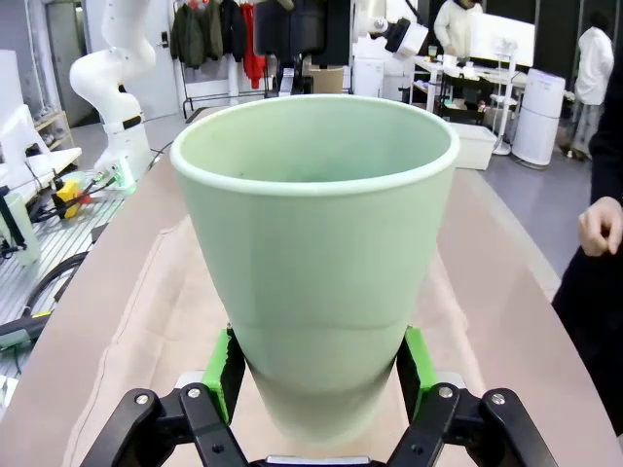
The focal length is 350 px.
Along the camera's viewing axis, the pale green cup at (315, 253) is 0.07 m out.
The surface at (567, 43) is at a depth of 2.98 m.
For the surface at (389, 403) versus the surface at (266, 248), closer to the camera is the surface at (266, 248).
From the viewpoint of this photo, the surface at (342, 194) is 0.06 m away.
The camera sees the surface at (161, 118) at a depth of 3.93 m.
